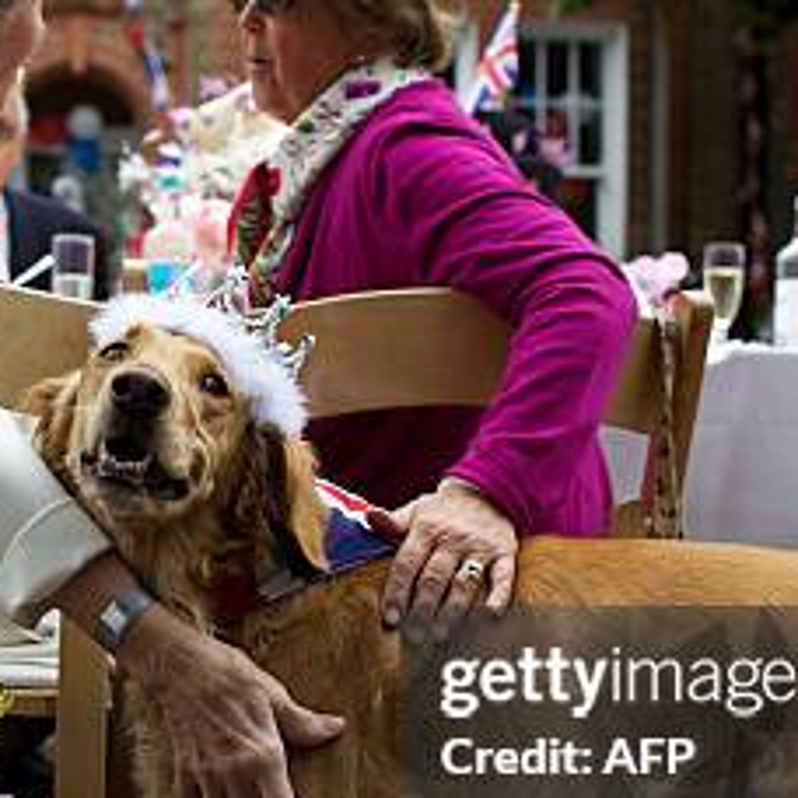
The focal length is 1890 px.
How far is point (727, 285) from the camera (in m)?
3.967
